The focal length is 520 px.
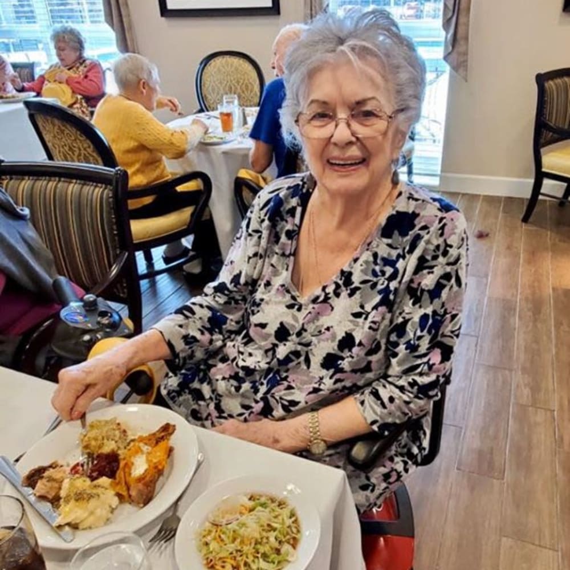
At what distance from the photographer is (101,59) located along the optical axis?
5223 millimetres

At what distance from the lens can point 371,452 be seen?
1.03m

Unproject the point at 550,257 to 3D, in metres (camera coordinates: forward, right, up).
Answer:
(3.09, 1.59, 0.17)

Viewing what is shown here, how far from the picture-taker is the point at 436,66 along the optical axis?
152 inches

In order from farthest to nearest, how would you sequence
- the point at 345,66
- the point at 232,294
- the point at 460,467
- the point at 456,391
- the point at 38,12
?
the point at 38,12
the point at 456,391
the point at 460,467
the point at 232,294
the point at 345,66

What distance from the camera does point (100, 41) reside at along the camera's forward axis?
201 inches

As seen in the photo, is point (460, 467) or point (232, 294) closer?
point (232, 294)

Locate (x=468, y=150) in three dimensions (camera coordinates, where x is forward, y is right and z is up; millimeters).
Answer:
(3924, 1396, 1024)

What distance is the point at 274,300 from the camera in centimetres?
122

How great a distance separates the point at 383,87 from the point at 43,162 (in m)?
1.27

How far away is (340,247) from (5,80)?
4.53m

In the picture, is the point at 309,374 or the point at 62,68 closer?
the point at 309,374

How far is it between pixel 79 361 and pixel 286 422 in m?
0.51

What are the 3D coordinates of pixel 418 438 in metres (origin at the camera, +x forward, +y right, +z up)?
(1.19, 0.31, -0.35)

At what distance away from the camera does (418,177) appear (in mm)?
4336

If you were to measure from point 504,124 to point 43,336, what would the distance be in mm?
3487

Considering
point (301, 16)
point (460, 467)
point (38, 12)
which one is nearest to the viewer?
point (460, 467)

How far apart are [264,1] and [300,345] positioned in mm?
3697

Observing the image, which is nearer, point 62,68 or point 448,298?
point 448,298

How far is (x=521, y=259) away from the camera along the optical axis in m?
3.11

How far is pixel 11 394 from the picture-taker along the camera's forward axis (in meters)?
0.97

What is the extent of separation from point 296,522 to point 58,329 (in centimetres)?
85

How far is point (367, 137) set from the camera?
109 cm
